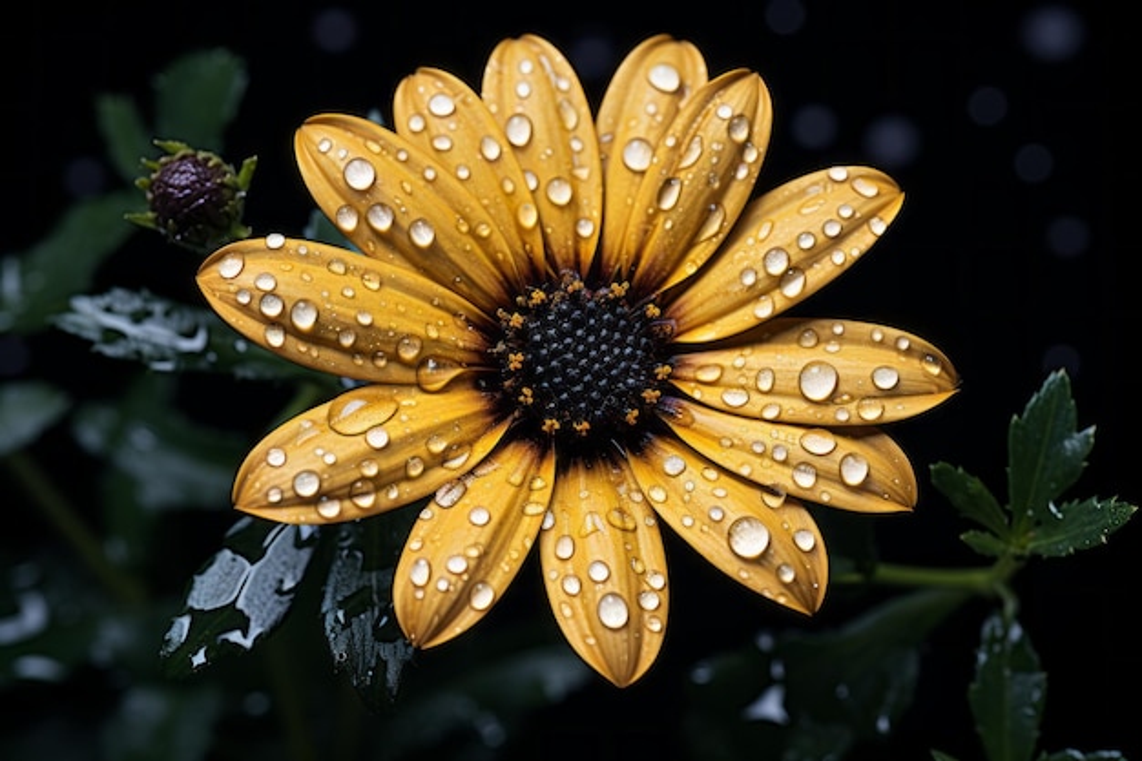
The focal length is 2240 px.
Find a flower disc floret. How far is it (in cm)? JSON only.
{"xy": [582, 360], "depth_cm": 21.1}
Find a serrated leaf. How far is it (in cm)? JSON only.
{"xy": [172, 336], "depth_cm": 21.4}
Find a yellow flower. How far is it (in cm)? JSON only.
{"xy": [577, 342], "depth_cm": 21.2}
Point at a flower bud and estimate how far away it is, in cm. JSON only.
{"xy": [194, 198], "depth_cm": 20.4}
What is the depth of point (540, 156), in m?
0.204
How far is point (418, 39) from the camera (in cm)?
28.1
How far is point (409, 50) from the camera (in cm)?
28.1
